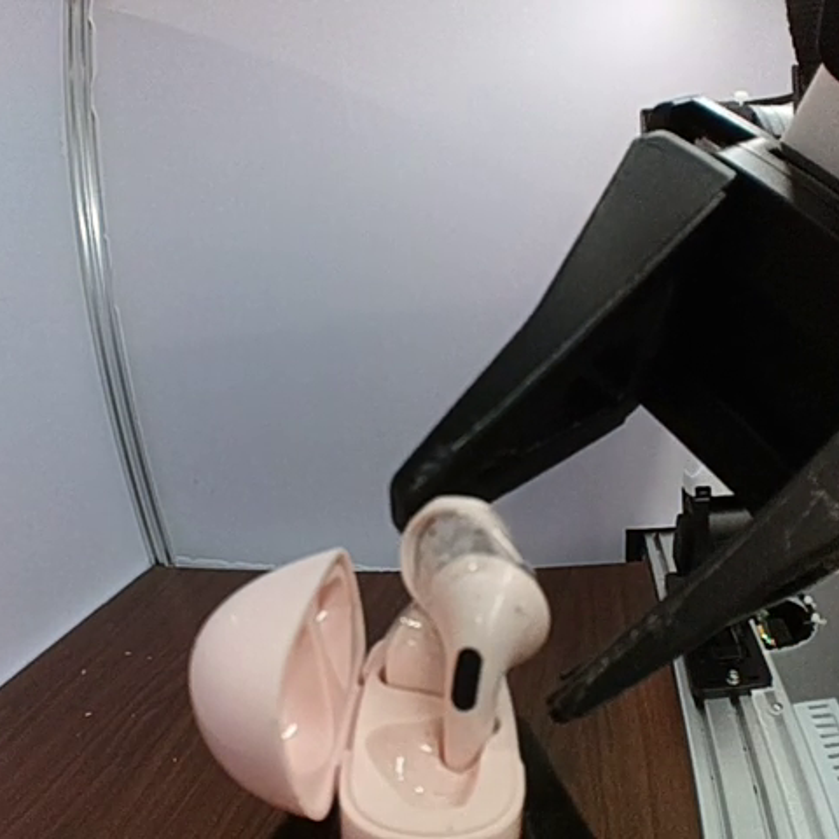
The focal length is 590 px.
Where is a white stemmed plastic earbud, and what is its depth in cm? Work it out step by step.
Pixel: (467, 575)
Edges: (439, 636), (548, 612)
Apparent span = √((548 - 439)² + (636 - 612)²) = 112 px
Physical span ≈ 1.4 cm
Depth = focal length · physical span / apparent span = 590 · 1.4 / 112 = 7.4 cm
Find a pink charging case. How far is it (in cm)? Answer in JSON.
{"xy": [303, 721], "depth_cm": 5.9}
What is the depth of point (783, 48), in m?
0.498
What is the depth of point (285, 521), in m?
0.808
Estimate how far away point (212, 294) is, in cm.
74.5
